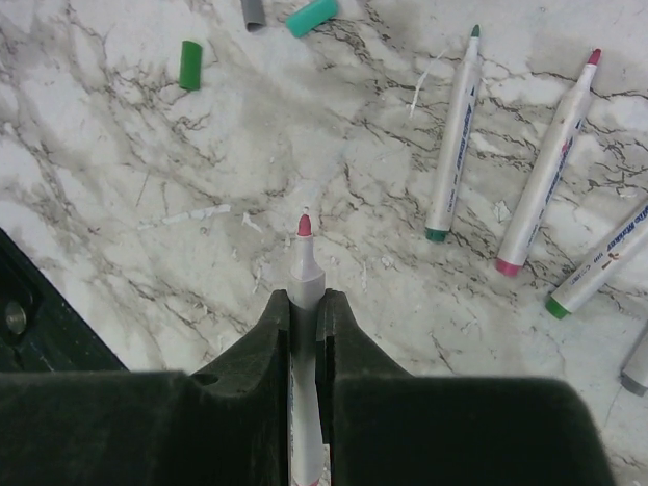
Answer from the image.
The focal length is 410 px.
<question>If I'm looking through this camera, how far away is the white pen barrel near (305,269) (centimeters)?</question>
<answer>13.2 centimeters</answer>
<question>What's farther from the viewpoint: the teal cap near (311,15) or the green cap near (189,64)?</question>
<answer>the green cap</answer>
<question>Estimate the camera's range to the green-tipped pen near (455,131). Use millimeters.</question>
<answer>210 millimeters</answer>
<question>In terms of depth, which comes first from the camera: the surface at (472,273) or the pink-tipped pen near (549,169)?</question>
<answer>the pink-tipped pen near (549,169)</answer>
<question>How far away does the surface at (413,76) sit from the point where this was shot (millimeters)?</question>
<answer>226 millimeters</answer>
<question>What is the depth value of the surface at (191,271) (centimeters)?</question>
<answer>30.3 centimeters</answer>
